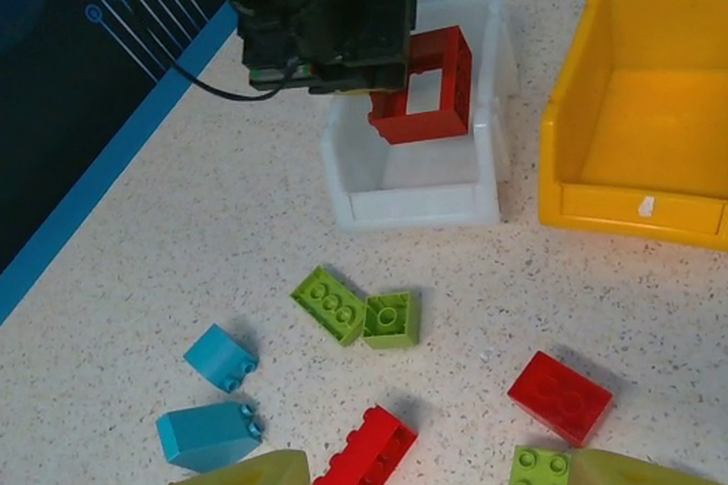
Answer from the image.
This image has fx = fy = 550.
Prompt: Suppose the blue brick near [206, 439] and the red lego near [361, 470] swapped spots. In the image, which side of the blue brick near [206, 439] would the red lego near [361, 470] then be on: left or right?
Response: left

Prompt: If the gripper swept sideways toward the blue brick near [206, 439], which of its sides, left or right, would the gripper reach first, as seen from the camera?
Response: right

